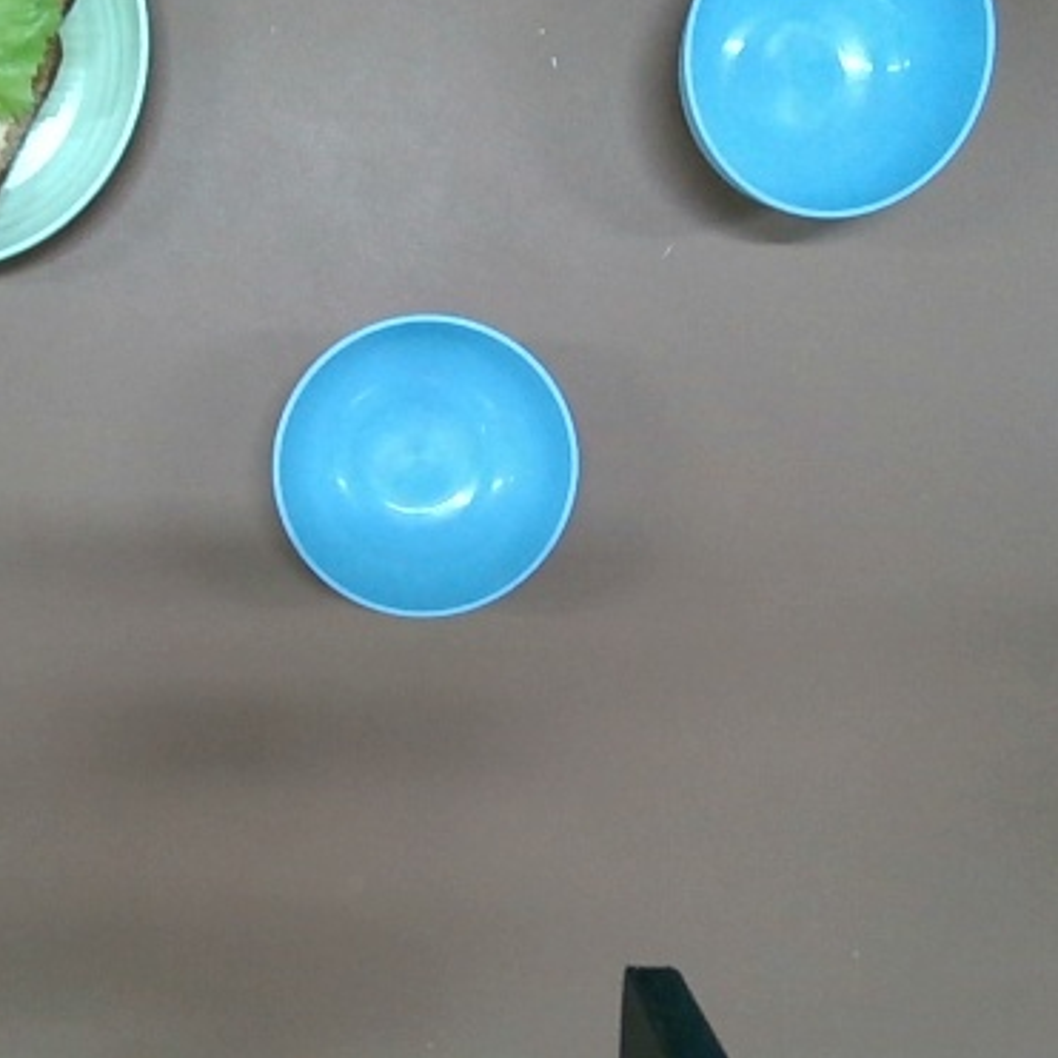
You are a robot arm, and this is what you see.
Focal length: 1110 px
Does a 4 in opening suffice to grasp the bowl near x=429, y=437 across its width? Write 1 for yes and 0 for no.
0

